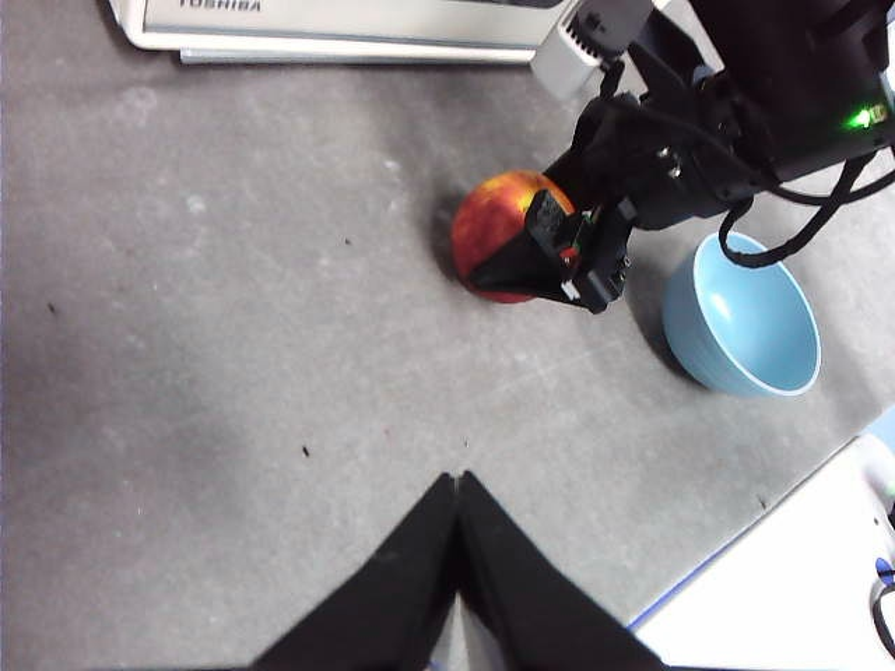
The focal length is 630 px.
Measured against the claw, the apple lies right.
Measured sideways from the fingers, the position of the blue bowl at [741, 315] is 0.219 m to the right.
The along-axis distance from the fingertips to the blue bowl works out to 0.364 m.
Projected onto the approach axis, the distance from the fingertips to the apple comes to 0.250 m.
In the gripper frame, the vertical correction needed to align with the apple is 0.006 m up.
